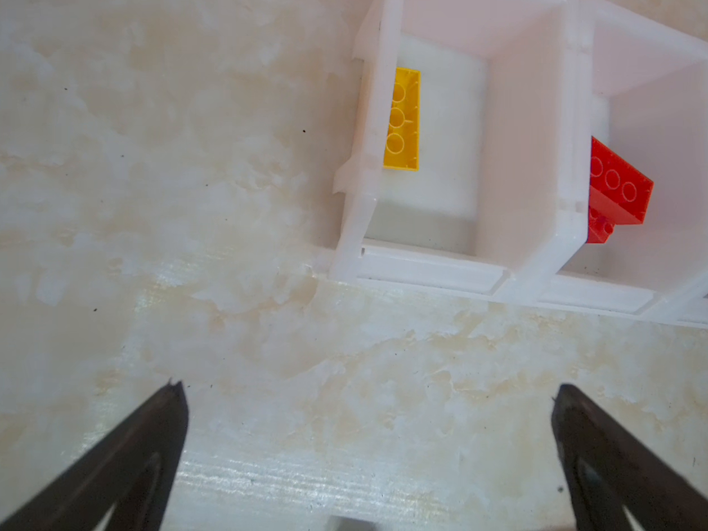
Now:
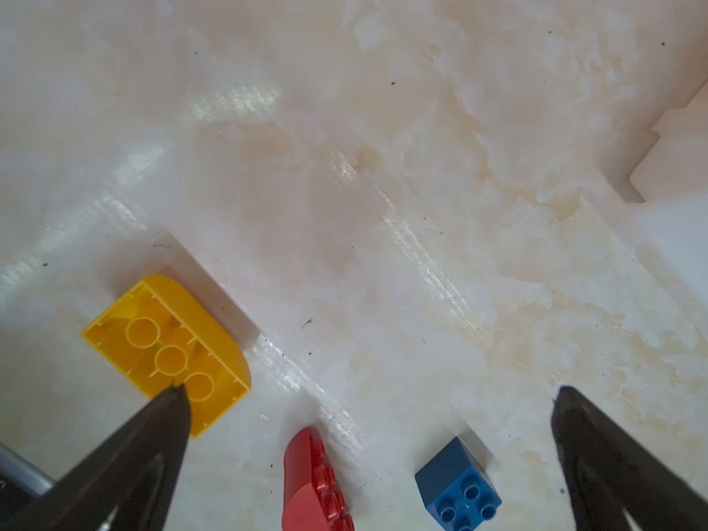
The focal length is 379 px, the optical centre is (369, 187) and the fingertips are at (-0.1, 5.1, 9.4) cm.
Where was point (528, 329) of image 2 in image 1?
[338, 401]
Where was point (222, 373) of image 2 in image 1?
out of view
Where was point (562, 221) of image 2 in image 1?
[310, 302]
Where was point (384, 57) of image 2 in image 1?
[74, 297]
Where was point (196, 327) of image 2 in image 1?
out of view
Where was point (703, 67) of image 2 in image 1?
[347, 123]
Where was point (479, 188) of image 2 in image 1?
[222, 330]
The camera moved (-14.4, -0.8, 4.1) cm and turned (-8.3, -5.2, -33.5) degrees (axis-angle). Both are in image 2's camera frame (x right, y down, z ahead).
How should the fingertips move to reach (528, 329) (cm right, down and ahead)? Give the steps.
Same point in image 1: (338, 401)
Lens distortion: small
Without the rotation = (338, 401) rotated by (8.3, 5.2, 33.5) degrees = (282, 296)
Disparity in x = 282 - 528 = -246 px
Pixels from centre = 282 - 369 = -87 px
Depth = (focal length * move right - pixels from centre * move ahead) / disparity = (379 * (-14.4) - (-87) * 4.1) / (-246) = (-5457.6 - (-356.7)) / (-246) = -5100.9 / (-246) = 20.7 cm
Right of the camera ~ 8.7 cm
Down from the camera ~ 7.3 cm
From the fingertips = (right, down, depth) - fingertips = (8.7, 7.3, 20.7) - (-0.1, 5.1, 9.4) = (8.8, 2.2, 11.3) cm
If I closed now, would that point be between the fingertips? no
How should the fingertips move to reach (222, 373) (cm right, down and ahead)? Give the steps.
Same point in image 1: out of view, so can't triangulate
Estimated depth ~ 16.4 cm
Right of the camera ~ -6.4 cm
Down from the camera ~ 7.6 cm
From the fingertips = (right, down, depth) - fingertips = (-6.4, 7.6, 16.4) - (-0.1, 5.1, 9.4) = (-6.3, 2.5, 7.0) cm
If I closed now, would that point be between the fingertips? no
